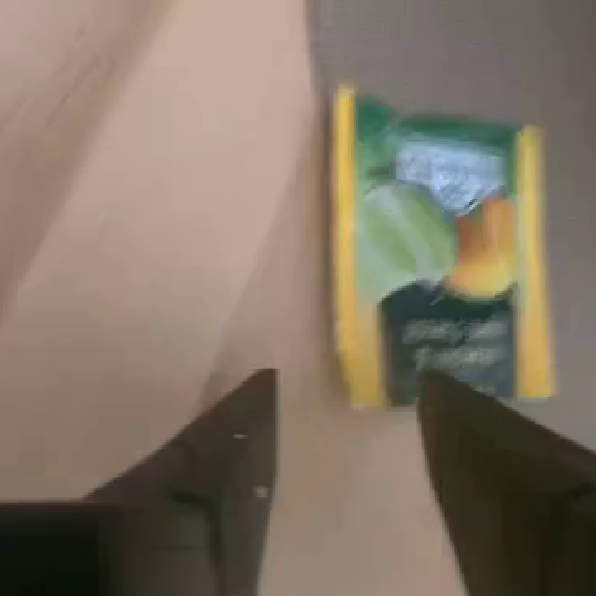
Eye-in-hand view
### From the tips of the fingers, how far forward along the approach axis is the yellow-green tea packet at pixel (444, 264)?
The yellow-green tea packet at pixel (444, 264) is 3 cm ahead.

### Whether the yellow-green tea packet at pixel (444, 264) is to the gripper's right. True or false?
true

